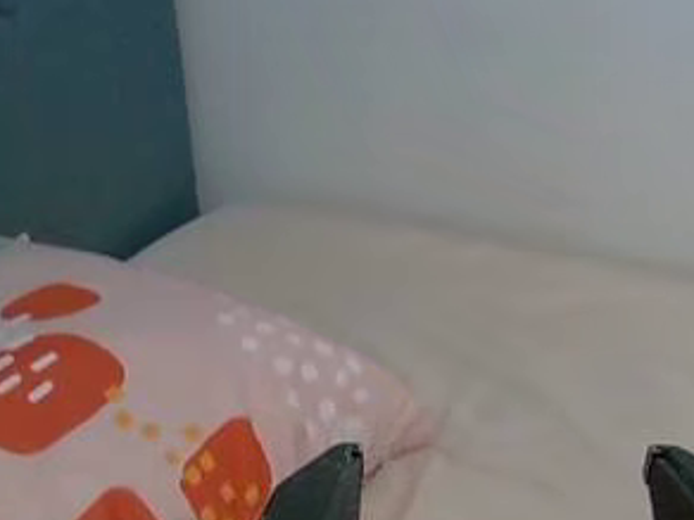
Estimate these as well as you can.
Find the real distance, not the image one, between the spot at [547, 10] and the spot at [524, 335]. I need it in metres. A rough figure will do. 0.28 metres
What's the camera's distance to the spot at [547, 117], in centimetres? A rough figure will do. 86 centimetres
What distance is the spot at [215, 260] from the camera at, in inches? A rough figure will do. 36 inches
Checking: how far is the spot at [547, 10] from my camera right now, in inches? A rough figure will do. 32 inches
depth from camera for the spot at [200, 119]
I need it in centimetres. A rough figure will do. 101 centimetres
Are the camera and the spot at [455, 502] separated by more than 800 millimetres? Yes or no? no
